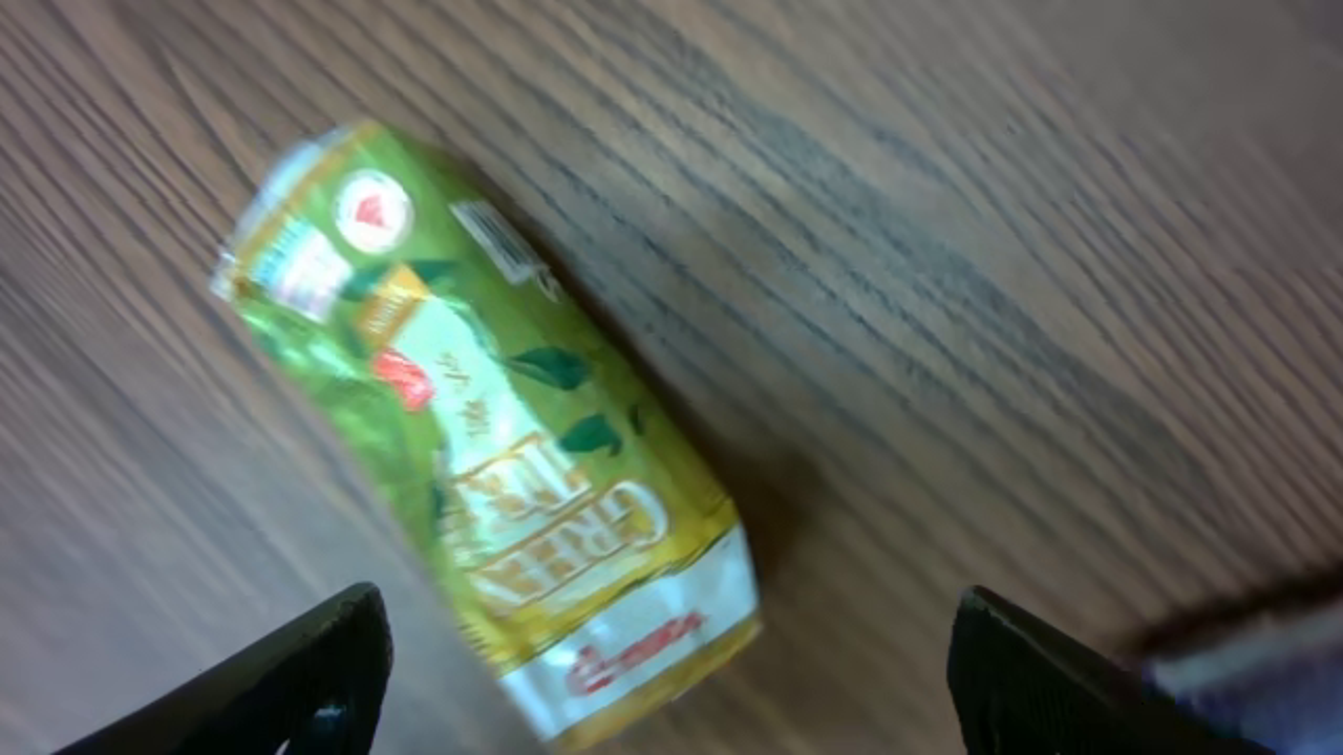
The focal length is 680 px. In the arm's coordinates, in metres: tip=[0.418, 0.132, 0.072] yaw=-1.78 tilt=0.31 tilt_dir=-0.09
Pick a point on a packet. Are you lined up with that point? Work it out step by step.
Packet: pixel (557, 500)
Going straight down, the gripper lands at: (673, 530)
Offset right in the picture ~ -0.022 m
Offset up in the picture ~ 0.007 m
Picture right, in the arm's axes = (cos(yaw), sin(yaw)) = (cos(-1.78), sin(-1.78)) = (-0.208, -0.978)
Picture up, in the arm's axes = (-sin(yaw), cos(yaw)) = (0.978, -0.208)
Move = offset right * picture right + offset up * picture up = -0.022 * (-0.208, -0.978) + 0.007 * (0.978, -0.208) = (0.011, 0.020) m
Goal = tip + move = (0.418, 0.132) + (0.011, 0.020) = (0.429, 0.152) m
Length of the move = sqrt(0.011**2 + 0.020**2) = 0.023 m
Lined up (within 0.02 m)? 0.023 >= 0.02, so no
